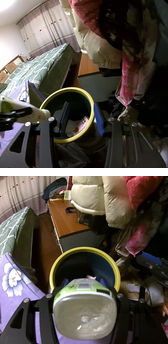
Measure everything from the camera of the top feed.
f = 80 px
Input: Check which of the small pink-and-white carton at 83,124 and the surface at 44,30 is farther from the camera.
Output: surface at 44,30
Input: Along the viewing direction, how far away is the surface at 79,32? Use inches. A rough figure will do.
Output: 7
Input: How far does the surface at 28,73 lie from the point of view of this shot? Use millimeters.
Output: 1137
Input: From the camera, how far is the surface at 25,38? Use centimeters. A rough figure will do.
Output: 228
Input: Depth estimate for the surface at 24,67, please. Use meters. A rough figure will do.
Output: 1.70
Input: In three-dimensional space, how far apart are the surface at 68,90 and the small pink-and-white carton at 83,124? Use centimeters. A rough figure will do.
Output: 19
